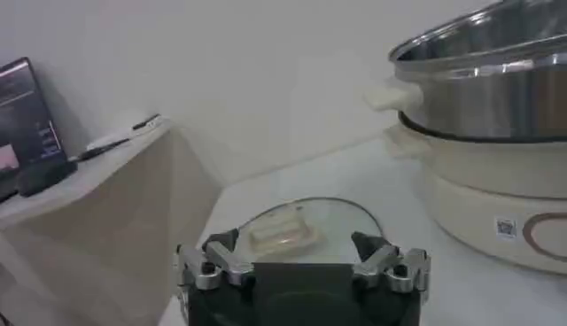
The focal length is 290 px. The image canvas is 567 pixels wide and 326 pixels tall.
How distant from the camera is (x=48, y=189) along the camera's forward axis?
47.8cm

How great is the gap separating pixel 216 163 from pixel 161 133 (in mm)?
157

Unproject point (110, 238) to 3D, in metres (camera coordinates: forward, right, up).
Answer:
(0.874, -0.516, -0.227)

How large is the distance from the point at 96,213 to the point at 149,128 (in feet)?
1.234

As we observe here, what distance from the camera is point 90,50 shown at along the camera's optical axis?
26.28 inches

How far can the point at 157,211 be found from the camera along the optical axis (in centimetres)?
83.0

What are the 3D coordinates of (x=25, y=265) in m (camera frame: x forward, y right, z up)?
(0.933, -0.823, -0.327)

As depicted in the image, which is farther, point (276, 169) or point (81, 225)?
point (81, 225)

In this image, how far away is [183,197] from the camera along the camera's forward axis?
0.809 m

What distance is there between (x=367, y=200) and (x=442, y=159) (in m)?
0.208

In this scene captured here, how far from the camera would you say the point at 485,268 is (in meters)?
0.309

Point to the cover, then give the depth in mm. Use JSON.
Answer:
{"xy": [283, 232], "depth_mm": 442}

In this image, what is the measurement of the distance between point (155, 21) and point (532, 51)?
0.667 metres

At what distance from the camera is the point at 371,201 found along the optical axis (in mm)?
488

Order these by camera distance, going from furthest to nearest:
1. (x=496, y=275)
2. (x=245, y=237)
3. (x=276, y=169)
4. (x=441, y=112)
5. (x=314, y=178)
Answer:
(x=276, y=169)
(x=314, y=178)
(x=245, y=237)
(x=496, y=275)
(x=441, y=112)

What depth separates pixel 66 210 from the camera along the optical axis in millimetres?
835

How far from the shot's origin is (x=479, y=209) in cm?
29.1

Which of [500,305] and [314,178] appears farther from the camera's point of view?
[314,178]
